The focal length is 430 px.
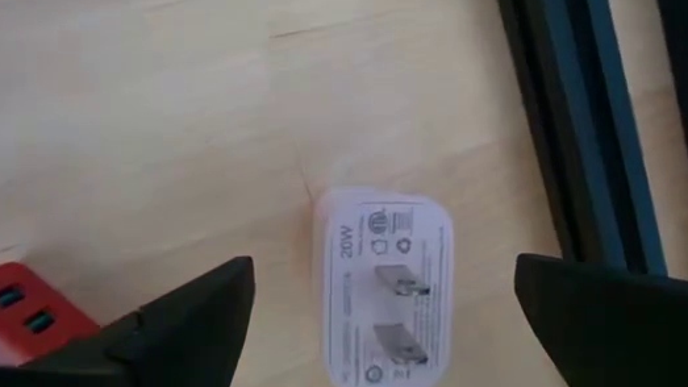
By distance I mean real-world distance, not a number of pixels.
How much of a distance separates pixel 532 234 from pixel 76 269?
0.444ft

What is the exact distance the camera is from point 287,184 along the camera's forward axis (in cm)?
12.4

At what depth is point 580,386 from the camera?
83 millimetres

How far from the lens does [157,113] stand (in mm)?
118

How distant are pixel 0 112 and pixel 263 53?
7.0cm

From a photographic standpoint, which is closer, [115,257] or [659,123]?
[115,257]

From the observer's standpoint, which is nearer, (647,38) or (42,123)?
(42,123)

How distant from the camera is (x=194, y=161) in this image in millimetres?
120

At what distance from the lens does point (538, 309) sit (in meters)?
0.097

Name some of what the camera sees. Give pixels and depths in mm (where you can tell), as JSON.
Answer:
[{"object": "red block", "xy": [4, 312], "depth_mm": 98}, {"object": "white plug block", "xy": [383, 290]}]

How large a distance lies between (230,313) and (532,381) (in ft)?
0.347

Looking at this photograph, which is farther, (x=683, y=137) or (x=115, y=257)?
(x=683, y=137)

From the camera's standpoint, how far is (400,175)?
12.8 cm

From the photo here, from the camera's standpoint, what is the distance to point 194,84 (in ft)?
0.389

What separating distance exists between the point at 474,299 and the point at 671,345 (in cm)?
7.4

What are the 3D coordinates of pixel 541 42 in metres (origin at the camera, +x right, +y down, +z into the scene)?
(0.056, -0.042, 0.120)

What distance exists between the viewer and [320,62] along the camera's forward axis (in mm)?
123

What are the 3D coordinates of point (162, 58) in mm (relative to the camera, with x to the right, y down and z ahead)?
(-49, -36, 117)
